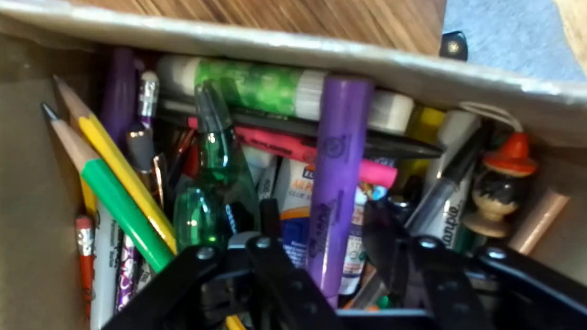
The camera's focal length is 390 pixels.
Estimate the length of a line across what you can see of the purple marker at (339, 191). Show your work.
Physical span ≈ 1.7 cm
Endpoints: (313, 188), (355, 194)
Span in pixels = √((355 − 313)² + (194 − 188)²) = 42 px
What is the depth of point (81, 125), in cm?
14.2
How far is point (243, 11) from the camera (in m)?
0.194
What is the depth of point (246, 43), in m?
0.101
